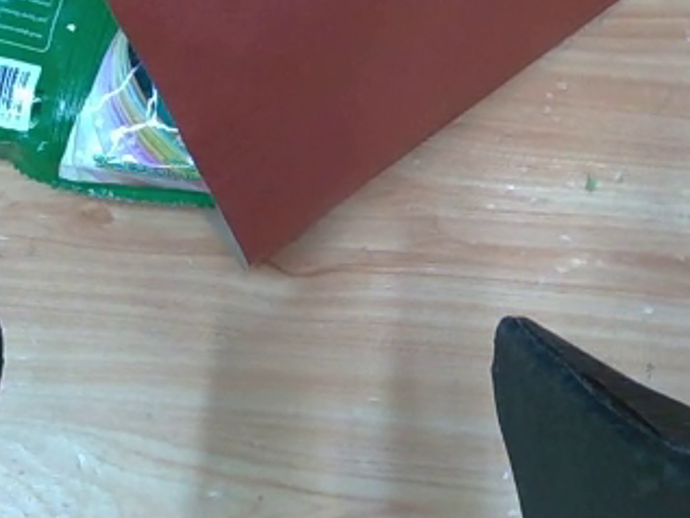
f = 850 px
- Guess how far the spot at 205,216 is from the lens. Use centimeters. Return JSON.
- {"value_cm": 24.3}
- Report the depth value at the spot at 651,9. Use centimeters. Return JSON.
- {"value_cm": 26.3}
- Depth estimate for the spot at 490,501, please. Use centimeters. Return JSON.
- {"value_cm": 22.4}
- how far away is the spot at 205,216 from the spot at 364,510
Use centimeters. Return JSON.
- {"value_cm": 9.2}
